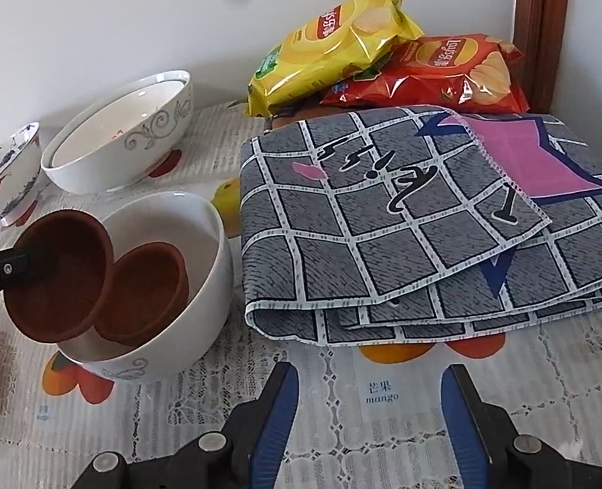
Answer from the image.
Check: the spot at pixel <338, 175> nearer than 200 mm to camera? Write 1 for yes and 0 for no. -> 0
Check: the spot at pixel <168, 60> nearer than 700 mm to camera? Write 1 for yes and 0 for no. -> 1
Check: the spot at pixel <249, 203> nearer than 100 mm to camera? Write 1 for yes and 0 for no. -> 0
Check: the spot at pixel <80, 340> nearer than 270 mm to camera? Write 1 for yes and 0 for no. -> 1
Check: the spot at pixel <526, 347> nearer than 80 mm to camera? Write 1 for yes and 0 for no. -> 0
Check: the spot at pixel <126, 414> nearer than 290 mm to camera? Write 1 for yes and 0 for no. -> 1
